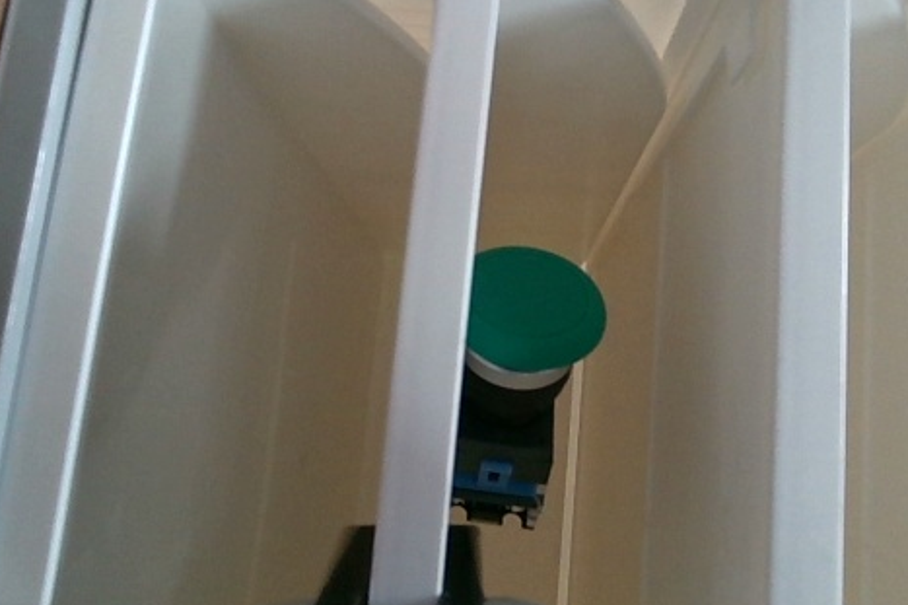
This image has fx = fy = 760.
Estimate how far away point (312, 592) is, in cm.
31.9
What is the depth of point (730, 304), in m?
0.16
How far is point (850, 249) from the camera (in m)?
0.24
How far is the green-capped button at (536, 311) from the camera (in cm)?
18.8
